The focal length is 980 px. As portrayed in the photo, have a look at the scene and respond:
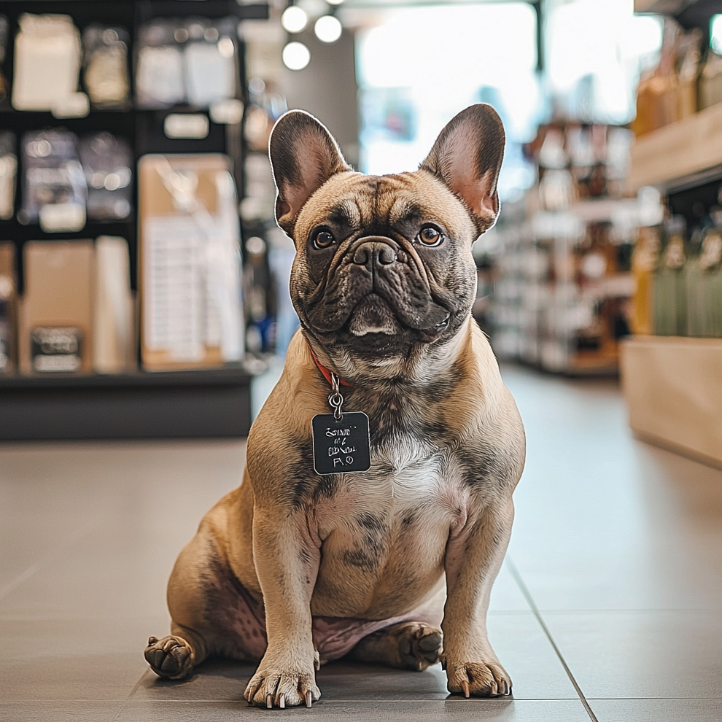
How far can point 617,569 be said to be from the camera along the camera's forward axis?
7.80 feet

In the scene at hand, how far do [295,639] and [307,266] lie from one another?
0.57 metres

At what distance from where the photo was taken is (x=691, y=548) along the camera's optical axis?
8.34 feet

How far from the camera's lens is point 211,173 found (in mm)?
4813

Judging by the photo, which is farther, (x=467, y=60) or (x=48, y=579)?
(x=467, y=60)

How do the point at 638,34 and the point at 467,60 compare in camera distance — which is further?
the point at 467,60

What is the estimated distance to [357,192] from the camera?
1.49 meters

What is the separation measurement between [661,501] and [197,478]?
5.49 ft

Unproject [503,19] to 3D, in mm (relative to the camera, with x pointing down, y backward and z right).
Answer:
(-4383, -12598, 1829)

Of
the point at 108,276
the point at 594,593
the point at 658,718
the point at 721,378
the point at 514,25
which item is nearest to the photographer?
the point at 658,718

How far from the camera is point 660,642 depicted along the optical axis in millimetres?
1831

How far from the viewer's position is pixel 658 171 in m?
4.30

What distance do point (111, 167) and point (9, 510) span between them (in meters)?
2.38

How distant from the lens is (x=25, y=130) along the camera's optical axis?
5.20 m

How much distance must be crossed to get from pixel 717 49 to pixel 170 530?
2857 millimetres

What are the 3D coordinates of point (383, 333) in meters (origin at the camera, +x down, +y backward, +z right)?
(-0.04, -1.44, 0.03)

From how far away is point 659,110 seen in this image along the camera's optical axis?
4429 millimetres

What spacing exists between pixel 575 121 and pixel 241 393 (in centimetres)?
494

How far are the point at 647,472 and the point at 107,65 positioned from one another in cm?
334

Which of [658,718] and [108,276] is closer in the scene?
[658,718]

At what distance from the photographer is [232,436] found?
4.87 meters

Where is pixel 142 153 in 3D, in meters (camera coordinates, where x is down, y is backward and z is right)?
(-1.08, -5.14, -1.14)

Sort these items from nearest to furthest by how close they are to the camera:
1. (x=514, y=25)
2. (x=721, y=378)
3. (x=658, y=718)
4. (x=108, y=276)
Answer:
(x=658, y=718) → (x=721, y=378) → (x=108, y=276) → (x=514, y=25)
